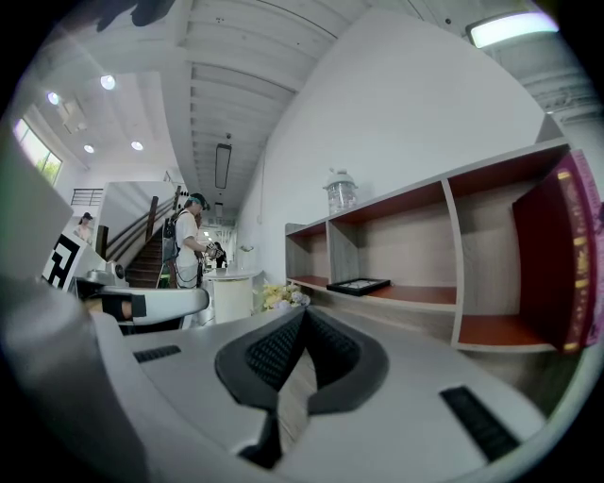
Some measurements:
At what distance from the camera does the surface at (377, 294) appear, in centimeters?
It's 28.8 centimeters away.

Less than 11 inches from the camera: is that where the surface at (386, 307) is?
Nope.

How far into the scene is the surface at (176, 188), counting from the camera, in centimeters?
Looks like 455.7 centimeters.

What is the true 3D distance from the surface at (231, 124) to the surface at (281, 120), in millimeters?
~743 millimeters

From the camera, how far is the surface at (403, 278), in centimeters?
I'd say 33.9 centimeters.

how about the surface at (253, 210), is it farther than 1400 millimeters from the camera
Yep.

